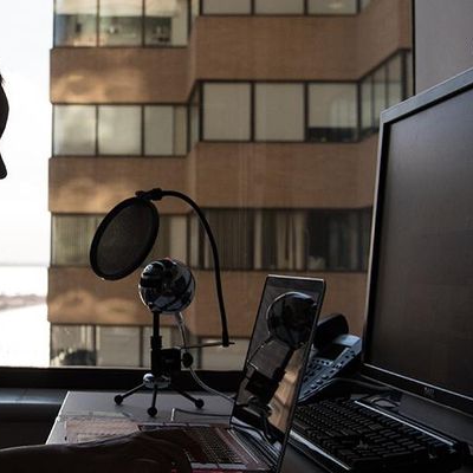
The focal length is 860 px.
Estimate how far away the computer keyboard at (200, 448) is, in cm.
125.9
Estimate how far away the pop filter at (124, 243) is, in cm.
177.6
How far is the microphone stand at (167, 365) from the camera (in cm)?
175.3
